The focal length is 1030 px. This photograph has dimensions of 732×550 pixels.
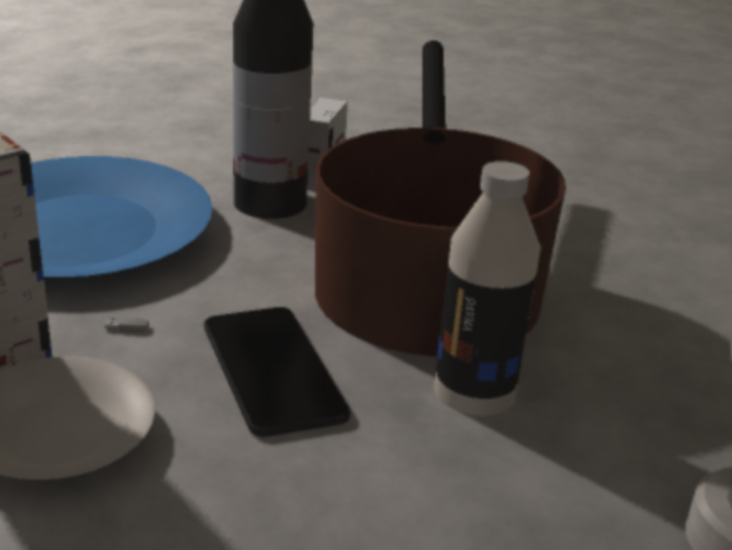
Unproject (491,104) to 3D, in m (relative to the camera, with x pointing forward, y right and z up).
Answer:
(1.338, 0.155, 0.214)

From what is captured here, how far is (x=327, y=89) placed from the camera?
4.471ft

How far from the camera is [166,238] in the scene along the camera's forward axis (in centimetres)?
95.7

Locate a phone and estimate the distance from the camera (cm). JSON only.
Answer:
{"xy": [275, 373], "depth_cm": 78.4}

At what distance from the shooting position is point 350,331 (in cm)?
85.1

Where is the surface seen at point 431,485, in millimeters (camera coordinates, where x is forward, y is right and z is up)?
(699, 43, -140)

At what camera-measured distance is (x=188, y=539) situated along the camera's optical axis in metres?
0.635

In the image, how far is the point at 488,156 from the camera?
944mm

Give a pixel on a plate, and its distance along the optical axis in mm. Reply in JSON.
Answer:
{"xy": [113, 213], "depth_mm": 1010}

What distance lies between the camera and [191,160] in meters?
1.144

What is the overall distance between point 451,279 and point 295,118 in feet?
1.041

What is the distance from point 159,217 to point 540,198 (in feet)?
1.189

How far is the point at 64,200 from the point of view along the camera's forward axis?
103.0 centimetres

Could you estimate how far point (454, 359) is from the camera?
756 mm

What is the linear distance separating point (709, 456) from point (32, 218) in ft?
1.639

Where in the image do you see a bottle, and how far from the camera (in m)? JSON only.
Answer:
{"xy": [488, 297], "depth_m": 0.721}
